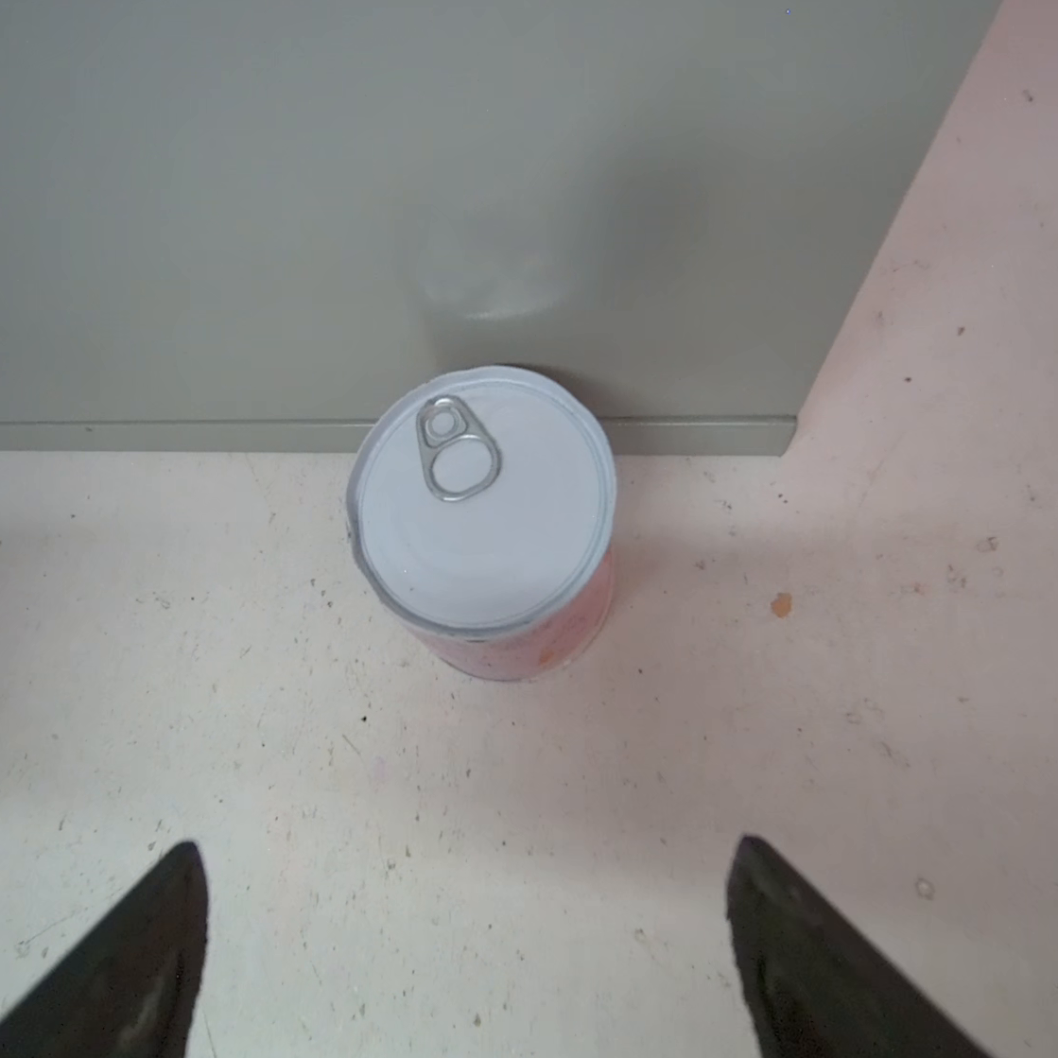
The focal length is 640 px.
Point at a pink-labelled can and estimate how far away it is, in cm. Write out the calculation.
Pixel: (484, 484)
Edges: (348, 517), (611, 527)
Apparent size = √((611 − 348)² + (527 − 517)²) = 263 px
Actual size ≈ 7.2 cm
Depth = focal length × actual size / apparent size = 640 × 7.2 / 263 = 17.5 cm
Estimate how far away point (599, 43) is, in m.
0.11
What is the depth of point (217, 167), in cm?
14.1
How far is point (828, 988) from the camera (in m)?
0.07
